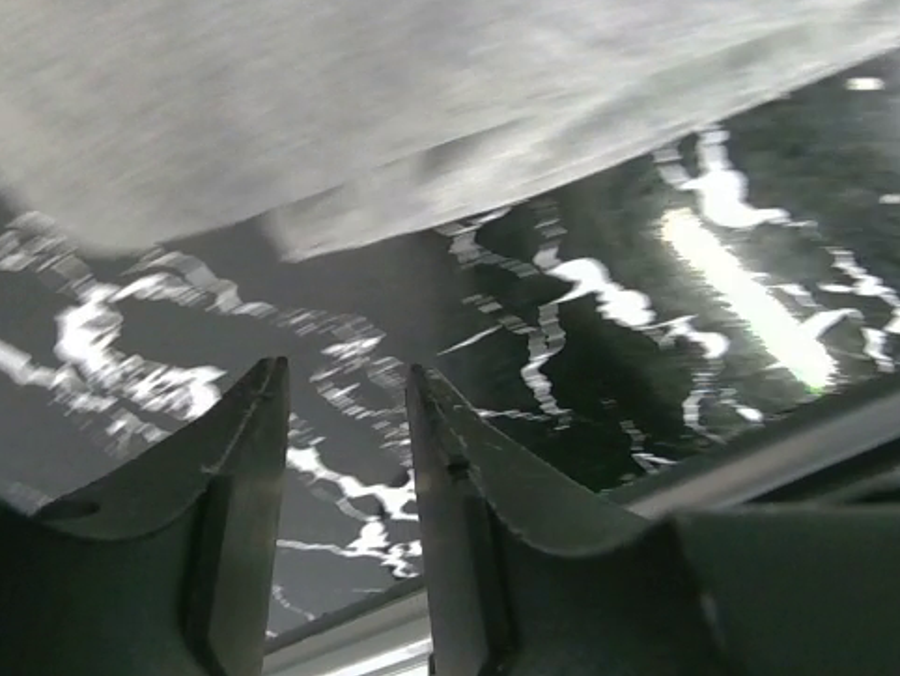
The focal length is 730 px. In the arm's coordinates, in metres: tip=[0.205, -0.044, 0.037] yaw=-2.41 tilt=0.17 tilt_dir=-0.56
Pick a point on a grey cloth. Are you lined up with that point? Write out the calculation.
Grey cloth: at (374, 17)
Spot straight below the gripper: (355, 286)
Gap right in the picture ~ 0.002 m
Gap up in the picture ~ 0.064 m
Picture right, in the arm's axes = (cos(yaw), sin(yaw)) = (cos(-2.41), sin(-2.41)) = (-0.744, -0.668)
Picture up, in the arm's axes = (-sin(yaw), cos(yaw)) = (0.668, -0.744)
Move = gap right * picture right + gap up * picture up = 0.002 * (-0.744, -0.668) + 0.064 * (0.668, -0.744) = (0.041, -0.049) m
Target = tip + move = (0.205, -0.044) + (0.041, -0.049) = (0.246, -0.093) m
Distance to move = sqrt(0.041**2 + (-0.049)**2) = 0.064 m
Lined up (within 0.02 m)? 0.064 >= 0.02, so no
